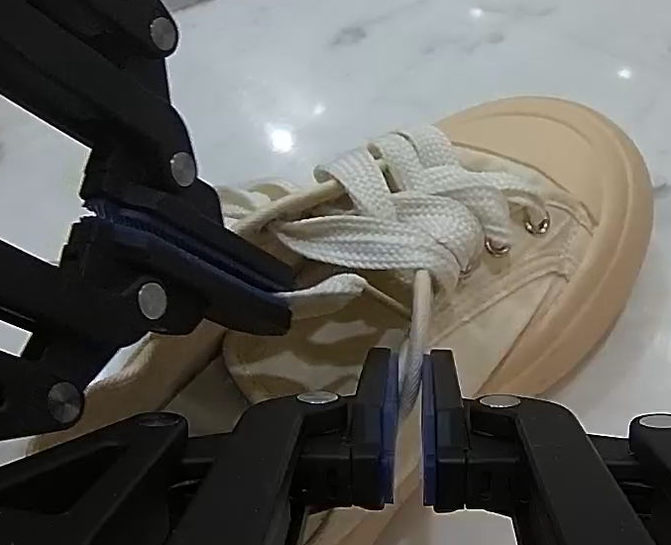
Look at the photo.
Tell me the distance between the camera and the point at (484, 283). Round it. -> 0.21 m.
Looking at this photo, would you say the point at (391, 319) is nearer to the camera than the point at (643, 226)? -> Yes.
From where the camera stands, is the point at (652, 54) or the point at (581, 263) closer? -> The point at (581, 263).
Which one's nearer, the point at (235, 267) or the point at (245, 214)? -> The point at (235, 267).
